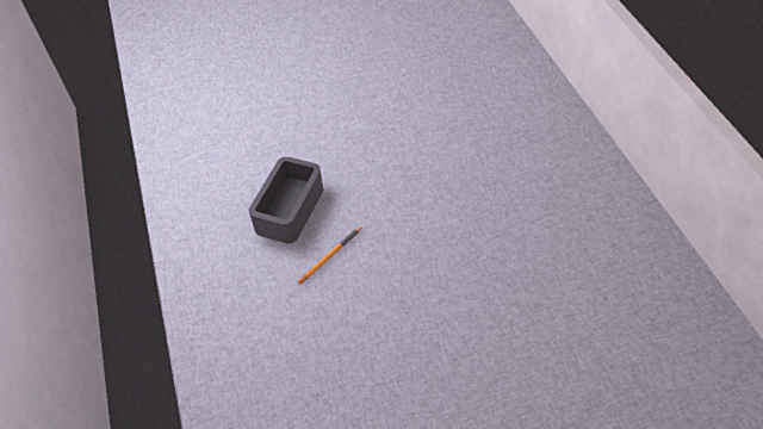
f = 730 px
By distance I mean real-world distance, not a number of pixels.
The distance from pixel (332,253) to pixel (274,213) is 11.6 cm.
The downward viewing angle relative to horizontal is 52°.
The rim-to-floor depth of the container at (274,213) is 3.8 cm.
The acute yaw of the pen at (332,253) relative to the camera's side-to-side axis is 48°.
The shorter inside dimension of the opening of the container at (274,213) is 5.2 cm.
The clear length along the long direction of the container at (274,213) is 10.4 cm.
